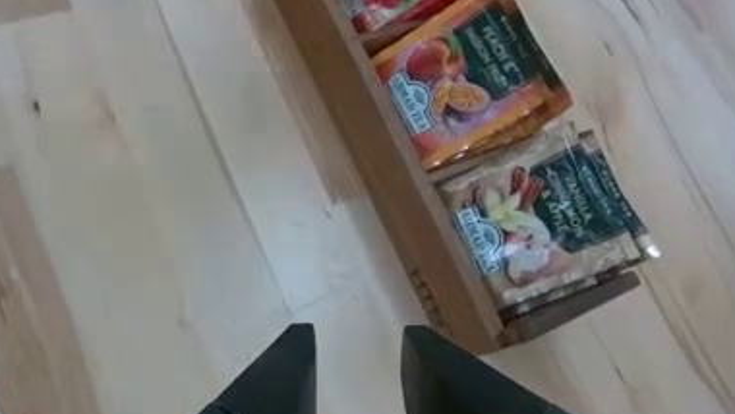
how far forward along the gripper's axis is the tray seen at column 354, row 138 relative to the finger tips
About 23 cm along the axis.
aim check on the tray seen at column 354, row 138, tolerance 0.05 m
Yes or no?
Yes
